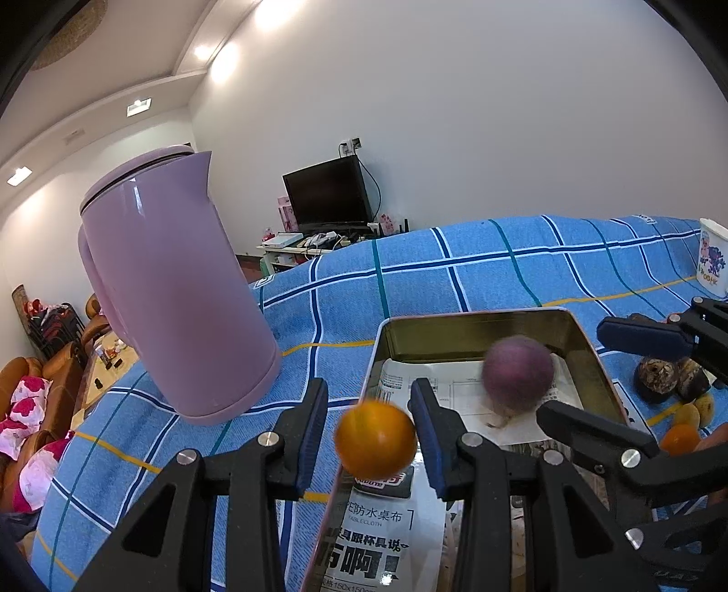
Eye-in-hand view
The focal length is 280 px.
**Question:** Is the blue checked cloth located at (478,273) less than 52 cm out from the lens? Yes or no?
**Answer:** yes

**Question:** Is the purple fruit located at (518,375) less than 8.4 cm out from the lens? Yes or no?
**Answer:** no

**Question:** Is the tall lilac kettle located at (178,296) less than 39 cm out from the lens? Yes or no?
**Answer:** yes

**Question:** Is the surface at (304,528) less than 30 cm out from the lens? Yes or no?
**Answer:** yes

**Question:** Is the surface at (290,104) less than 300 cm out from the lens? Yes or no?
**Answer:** yes

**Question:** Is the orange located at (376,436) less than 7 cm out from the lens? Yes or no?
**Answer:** no

